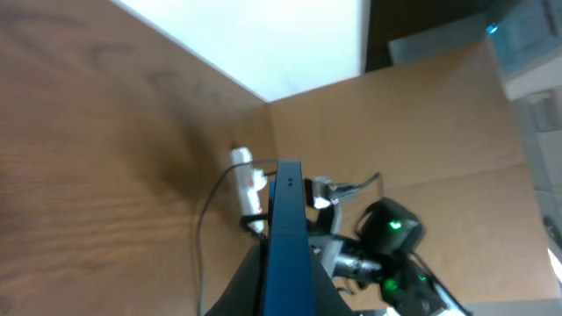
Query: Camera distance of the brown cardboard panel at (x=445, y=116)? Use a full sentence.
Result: The distance between the camera and the brown cardboard panel at (x=445, y=116) comes out to 93 centimetres.
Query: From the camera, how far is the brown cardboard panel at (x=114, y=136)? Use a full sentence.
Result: The distance between the lens and the brown cardboard panel at (x=114, y=136) is 36 centimetres.
